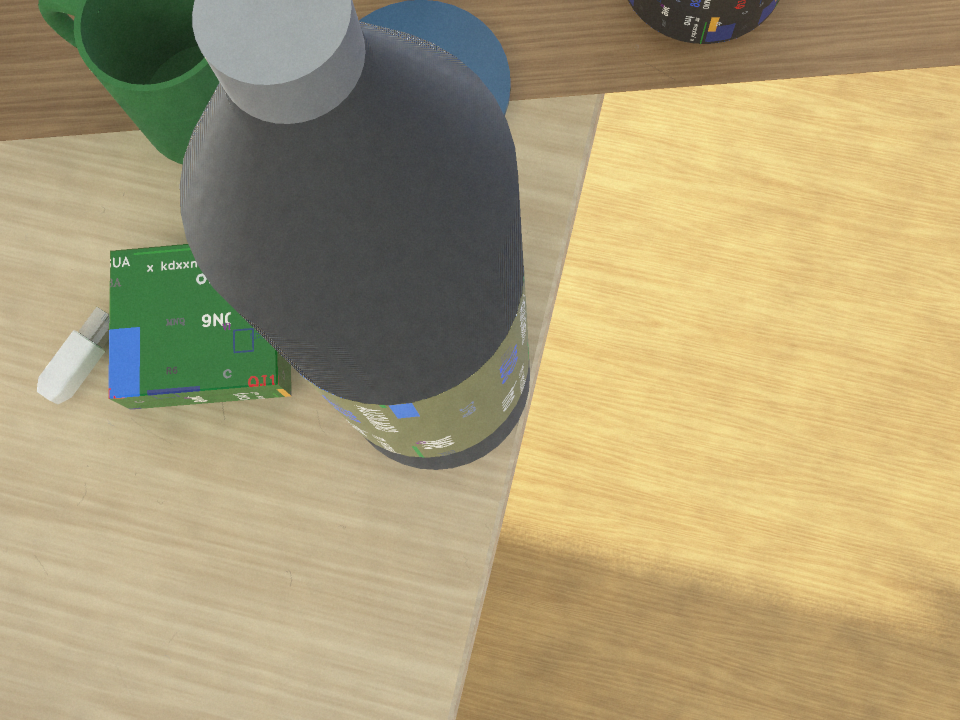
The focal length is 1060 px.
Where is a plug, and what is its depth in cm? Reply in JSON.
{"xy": [75, 359], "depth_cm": 49.7}
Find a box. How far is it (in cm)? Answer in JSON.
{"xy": [182, 337], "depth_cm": 48.3}
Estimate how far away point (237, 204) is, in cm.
23.9
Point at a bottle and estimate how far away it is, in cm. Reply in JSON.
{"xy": [364, 221], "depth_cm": 23.6}
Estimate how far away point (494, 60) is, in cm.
53.1
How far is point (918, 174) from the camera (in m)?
1.41
